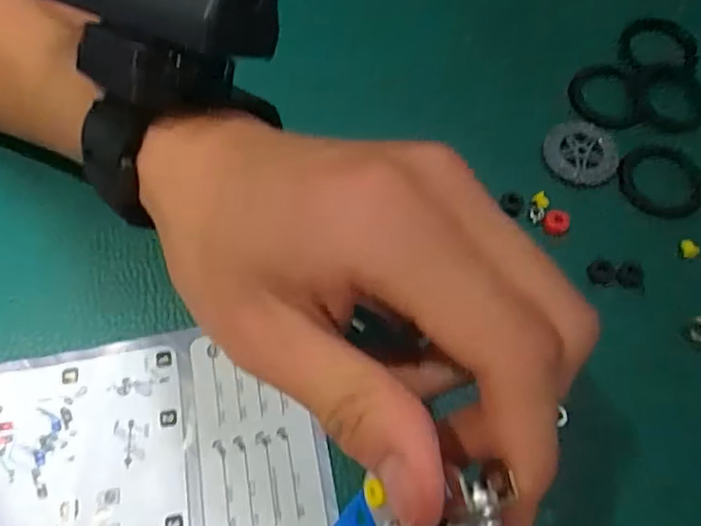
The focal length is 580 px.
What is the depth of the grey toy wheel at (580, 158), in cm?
26.9
